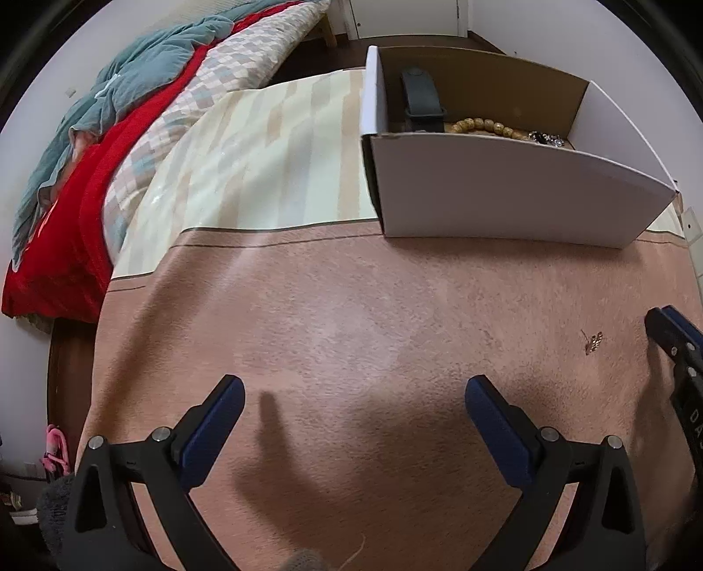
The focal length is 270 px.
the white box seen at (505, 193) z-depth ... 10.0 cm
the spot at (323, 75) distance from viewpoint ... 23.8 cm
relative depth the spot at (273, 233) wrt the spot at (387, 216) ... 3.2 cm
